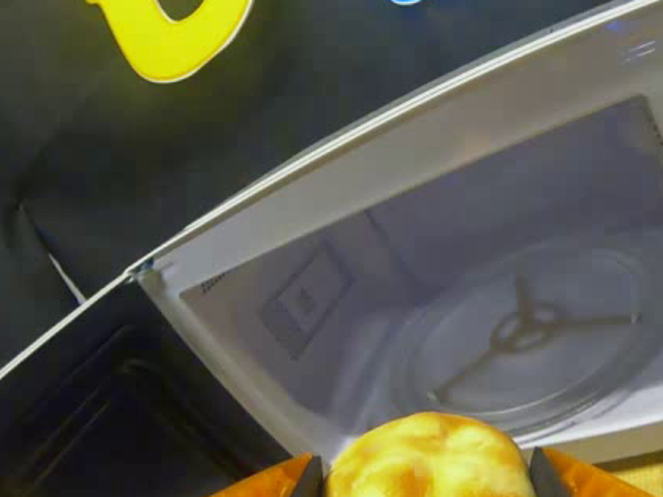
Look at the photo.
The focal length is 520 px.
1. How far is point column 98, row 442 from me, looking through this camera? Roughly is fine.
about 0.22 metres
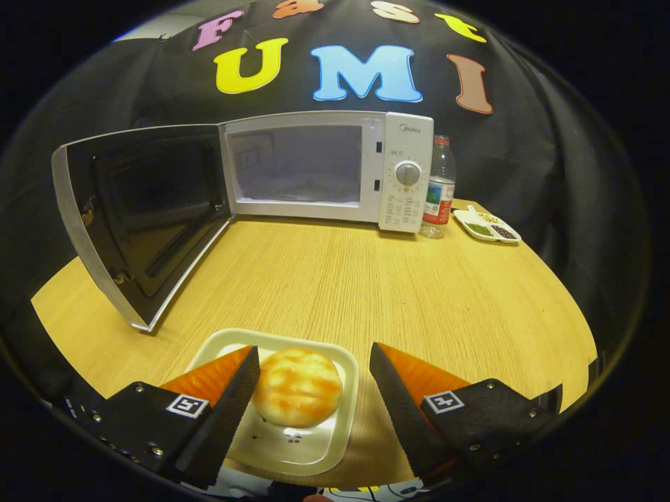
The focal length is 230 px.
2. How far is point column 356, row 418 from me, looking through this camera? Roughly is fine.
about 0.14 metres
